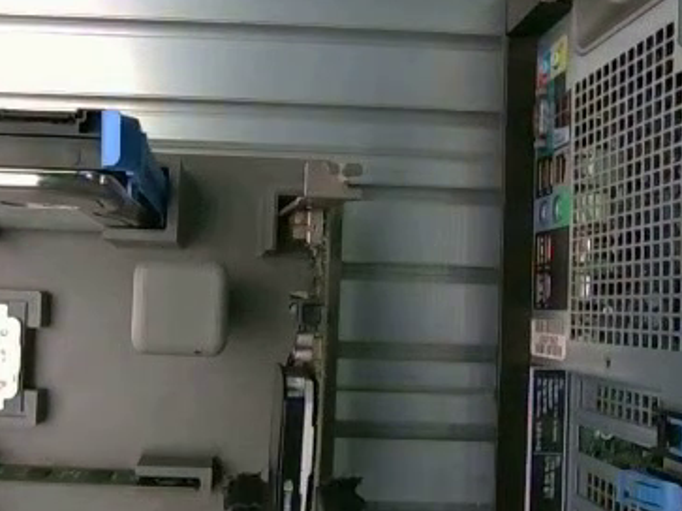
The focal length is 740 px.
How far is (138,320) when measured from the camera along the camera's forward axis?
0.714ft

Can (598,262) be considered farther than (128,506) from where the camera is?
No

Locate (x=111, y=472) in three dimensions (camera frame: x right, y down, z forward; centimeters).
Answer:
(-10.7, 10.2, 33.3)

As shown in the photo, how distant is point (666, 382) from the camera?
0.255 m

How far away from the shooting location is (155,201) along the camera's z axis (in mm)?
295

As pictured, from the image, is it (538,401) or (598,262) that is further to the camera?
(538,401)

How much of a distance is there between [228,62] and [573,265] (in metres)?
0.190

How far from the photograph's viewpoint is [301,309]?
0.297 m

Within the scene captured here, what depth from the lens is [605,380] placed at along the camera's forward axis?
29.6 centimetres

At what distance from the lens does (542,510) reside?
36.0 cm

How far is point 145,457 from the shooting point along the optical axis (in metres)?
0.340

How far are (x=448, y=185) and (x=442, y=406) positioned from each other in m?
0.110

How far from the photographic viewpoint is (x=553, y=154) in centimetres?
35.1

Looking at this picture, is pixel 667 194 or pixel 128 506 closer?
pixel 667 194

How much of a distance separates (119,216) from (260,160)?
98 millimetres

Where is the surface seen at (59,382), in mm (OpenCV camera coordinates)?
(-136, 61, 343)

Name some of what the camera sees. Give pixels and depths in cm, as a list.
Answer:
- gpu (295, 434): 28.4 cm
- narrow memory strip (57, 470): 33.1 cm
- holder tray (106, 410): 34.6 cm

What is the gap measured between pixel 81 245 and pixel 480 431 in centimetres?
21.7
